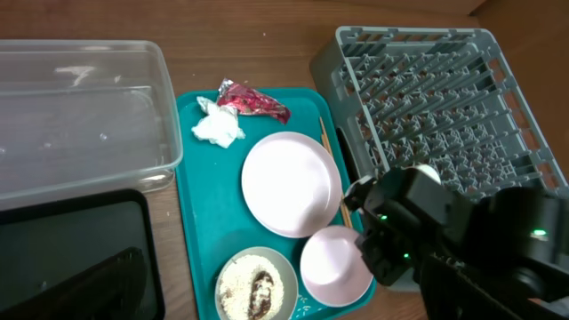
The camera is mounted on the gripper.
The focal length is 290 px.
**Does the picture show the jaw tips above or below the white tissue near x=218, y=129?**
The jaw tips appear below the white tissue near x=218, y=129 in the picture.

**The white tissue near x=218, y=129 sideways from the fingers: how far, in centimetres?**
Around 11.0 centimetres to the left.

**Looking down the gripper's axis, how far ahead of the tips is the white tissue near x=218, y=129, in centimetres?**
37.5 centimetres from the fingertips.

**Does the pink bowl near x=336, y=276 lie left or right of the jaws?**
Looks like right.

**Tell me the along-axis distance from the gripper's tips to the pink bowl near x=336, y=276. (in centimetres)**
27.4 centimetres more.

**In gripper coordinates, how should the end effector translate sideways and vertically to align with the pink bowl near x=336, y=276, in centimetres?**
The gripper should go 8.5 centimetres to the right and 31.1 centimetres down.

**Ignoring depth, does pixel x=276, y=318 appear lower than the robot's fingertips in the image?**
Yes.

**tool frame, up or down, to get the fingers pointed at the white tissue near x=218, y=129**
It's down in the gripper's frame.

